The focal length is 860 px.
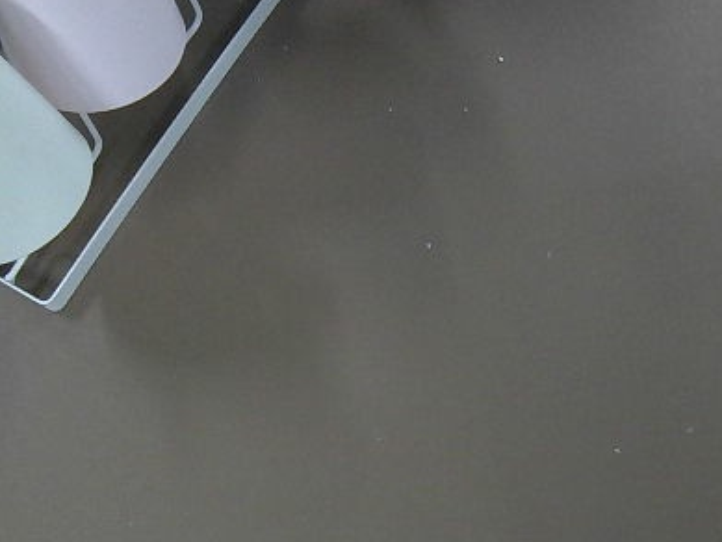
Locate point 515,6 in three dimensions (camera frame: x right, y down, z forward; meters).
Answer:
(0.083, -0.142, 0.472)

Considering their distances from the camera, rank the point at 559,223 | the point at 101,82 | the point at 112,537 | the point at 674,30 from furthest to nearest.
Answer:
the point at 674,30, the point at 559,223, the point at 112,537, the point at 101,82

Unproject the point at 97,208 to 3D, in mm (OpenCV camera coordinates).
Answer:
(-135, -32, 449)

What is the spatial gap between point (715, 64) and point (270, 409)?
0.955 ft

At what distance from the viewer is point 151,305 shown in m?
0.433

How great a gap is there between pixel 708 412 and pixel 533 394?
8.2cm

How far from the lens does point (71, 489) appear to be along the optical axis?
1.338ft

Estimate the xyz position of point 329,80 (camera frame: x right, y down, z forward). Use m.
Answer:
(-0.017, -0.100, 0.465)

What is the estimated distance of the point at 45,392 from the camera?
16.63 inches

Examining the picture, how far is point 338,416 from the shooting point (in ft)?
1.347

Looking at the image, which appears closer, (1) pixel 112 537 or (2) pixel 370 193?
(1) pixel 112 537

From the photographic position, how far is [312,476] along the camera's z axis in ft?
1.321

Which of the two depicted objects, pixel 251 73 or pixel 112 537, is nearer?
pixel 112 537

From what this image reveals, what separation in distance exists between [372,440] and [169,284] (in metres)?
0.128

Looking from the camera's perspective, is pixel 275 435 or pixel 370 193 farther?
pixel 370 193

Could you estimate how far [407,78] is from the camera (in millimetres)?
462

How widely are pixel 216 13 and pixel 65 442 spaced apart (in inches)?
9.38

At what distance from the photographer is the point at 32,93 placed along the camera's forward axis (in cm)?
33.2

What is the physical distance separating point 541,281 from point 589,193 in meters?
0.053

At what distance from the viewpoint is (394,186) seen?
0.444 metres

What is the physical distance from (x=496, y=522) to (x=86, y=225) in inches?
9.90

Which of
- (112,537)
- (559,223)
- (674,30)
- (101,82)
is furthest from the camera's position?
(674,30)

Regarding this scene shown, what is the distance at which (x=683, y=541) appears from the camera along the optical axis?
38.4 cm
